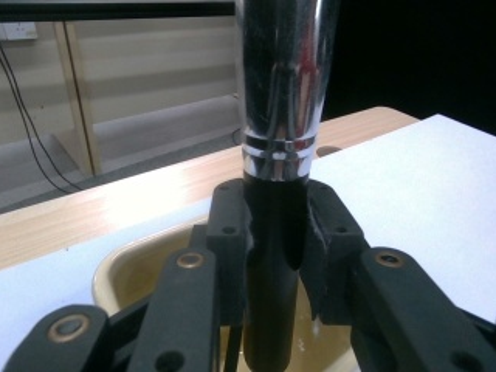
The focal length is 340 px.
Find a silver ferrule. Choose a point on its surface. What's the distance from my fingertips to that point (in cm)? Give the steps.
Where the fingertips would meet: pixel (267, 208), depth ~ 11.4 cm
Silver ferrule: pixel (285, 27), depth ~ 6.4 cm
Ahead = object depth - fingertip depth = 6.4 - 11.4 = -5.0 cm
Right of the fingertips ~ -0.1 cm
Down from the fingertips ~ -3.8 cm
Total distance = sqrt(ahead**2 + right**2 + down**2) = sqrt((-5.0)**2 + (-0.1)**2 + (-3.8)**2) = 6.3 cm
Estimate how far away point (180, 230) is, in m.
0.136
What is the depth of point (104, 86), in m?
1.309
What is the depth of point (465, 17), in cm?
95.3
